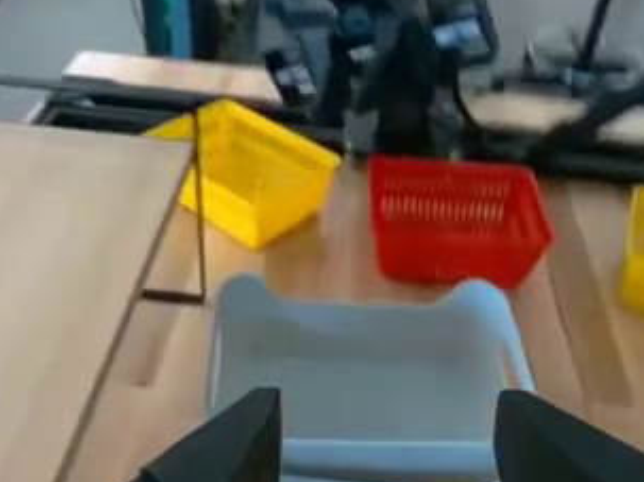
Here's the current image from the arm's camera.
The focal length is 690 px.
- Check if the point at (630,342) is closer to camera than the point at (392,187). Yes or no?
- yes
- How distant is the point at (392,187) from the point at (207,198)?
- 17.2 centimeters
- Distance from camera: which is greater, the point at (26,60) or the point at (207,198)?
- the point at (26,60)
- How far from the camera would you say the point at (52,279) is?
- 36.5 centimeters
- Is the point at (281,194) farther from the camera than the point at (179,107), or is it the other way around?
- the point at (179,107)
